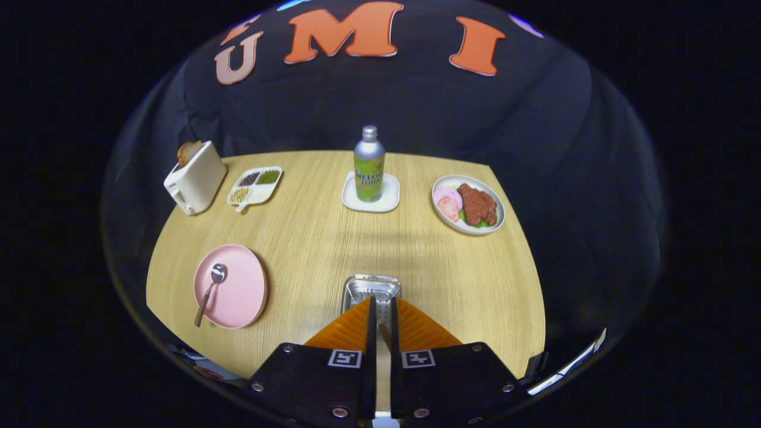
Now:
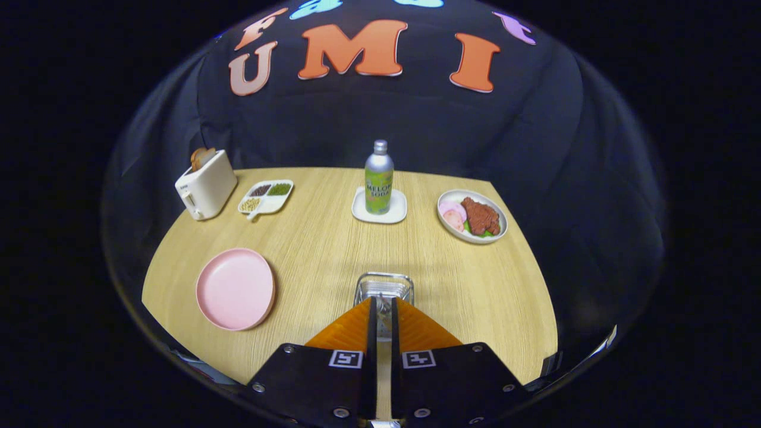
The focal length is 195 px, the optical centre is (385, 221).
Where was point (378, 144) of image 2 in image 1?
[367, 130]
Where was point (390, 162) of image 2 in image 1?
[380, 149]
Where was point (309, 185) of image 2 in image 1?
[298, 171]
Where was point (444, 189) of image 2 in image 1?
[440, 173]
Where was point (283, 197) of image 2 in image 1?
[272, 186]
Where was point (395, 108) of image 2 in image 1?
[389, 88]
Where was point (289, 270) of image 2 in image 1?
[279, 263]
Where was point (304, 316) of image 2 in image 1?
[296, 311]
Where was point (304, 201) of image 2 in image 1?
[293, 189]
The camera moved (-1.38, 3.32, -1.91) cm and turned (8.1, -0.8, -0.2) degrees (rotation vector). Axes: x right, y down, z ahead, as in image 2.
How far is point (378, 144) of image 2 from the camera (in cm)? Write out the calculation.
Match in image 1: (367, 130)
Lens distortion: too large to triangulate
Depth by eye ≈ 35.3 cm
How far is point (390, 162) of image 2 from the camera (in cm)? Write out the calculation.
Match in image 1: (380, 149)
Lens distortion: too large to triangulate
Depth by eye ≈ 38.5 cm
